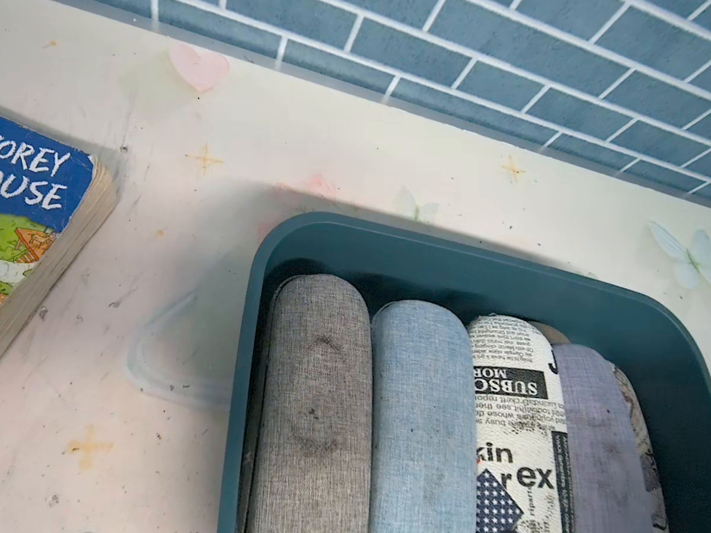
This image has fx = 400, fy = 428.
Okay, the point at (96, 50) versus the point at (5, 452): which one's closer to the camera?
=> the point at (5, 452)
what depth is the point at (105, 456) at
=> 0.206 m
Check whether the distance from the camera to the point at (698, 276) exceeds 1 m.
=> no
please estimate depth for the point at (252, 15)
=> 0.390 m
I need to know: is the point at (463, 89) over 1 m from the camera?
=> no
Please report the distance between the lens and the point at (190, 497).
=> 0.216 m
